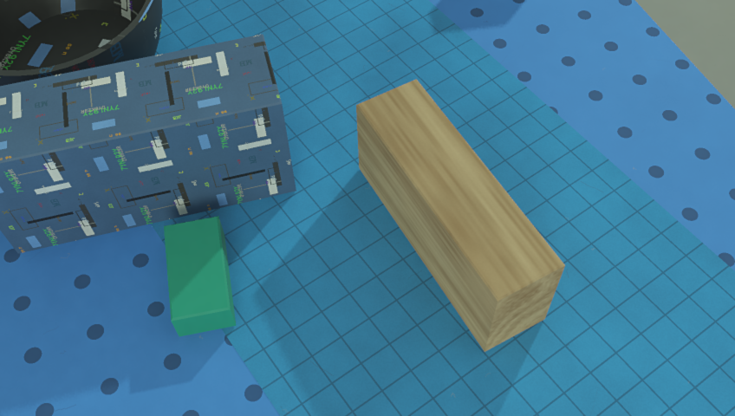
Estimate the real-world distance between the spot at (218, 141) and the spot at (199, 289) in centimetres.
7.3
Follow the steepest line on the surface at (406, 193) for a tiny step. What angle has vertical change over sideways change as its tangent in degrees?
90
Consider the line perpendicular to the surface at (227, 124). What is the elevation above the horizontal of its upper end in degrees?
0
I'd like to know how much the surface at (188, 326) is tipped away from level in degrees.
90
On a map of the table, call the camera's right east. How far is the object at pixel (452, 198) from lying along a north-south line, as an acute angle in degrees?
27
